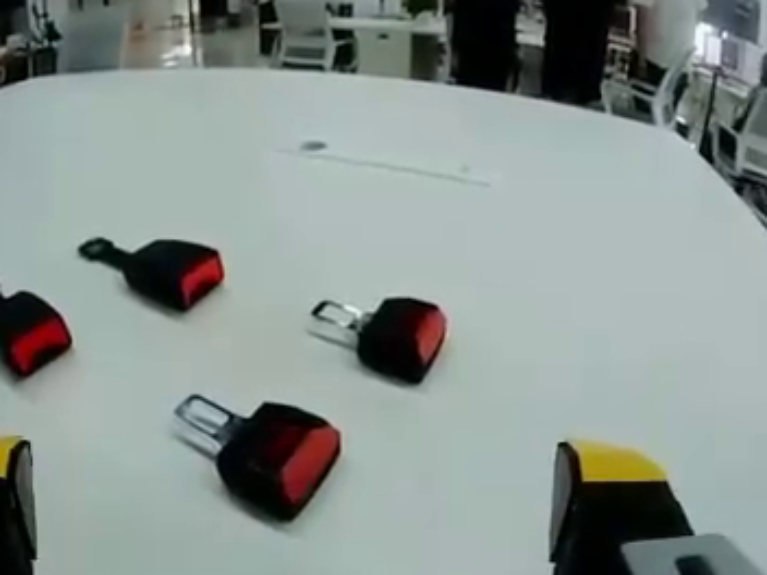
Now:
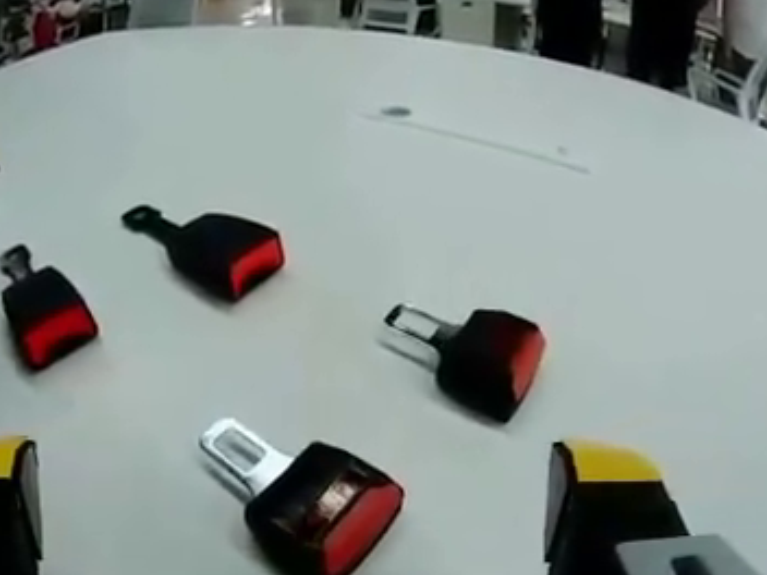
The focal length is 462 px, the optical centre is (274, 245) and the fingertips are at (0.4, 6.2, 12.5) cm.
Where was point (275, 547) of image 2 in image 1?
[243, 486]
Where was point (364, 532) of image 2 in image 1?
[315, 466]
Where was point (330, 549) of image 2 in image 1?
[288, 480]
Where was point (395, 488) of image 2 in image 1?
[333, 430]
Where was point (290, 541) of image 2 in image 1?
[257, 475]
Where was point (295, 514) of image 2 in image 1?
[258, 453]
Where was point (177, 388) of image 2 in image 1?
[145, 381]
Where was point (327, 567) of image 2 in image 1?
[288, 494]
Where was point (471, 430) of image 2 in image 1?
[389, 391]
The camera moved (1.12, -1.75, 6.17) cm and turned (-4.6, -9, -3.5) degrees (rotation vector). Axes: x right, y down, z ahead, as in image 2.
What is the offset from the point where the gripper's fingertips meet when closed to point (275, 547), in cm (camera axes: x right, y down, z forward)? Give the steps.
Match in image 1: (243, 486)
Lens distortion: too large to triangulate
Depth ≈ 15.4 cm
Right of the camera ≈ 0.0 cm
Down from the camera ≈ 12.0 cm
From the fingertips = (right, down, depth) − fingertips = (0.0, 12.0, 15.4) − (0.4, 6.2, 12.5) = (-0.4, 5.8, 2.9) cm
Between the fingers? no
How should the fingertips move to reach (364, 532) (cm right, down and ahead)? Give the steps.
Match in image 1: (315, 466)
Lens distortion: too large to triangulate
Depth ≈ 15.0 cm
Right of the camera ≈ 3.5 cm
Down from the camera ≈ 11.1 cm
From the fingertips = (right, down, depth) − fingertips = (3.5, 11.1, 15.0) − (0.4, 6.2, 12.5) = (3.1, 4.9, 2.5) cm
Between the fingers? no
